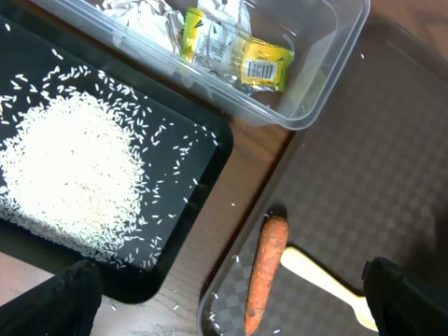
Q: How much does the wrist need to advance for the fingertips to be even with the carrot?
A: 172 millimetres
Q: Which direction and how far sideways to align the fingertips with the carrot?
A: right by 45 millimetres
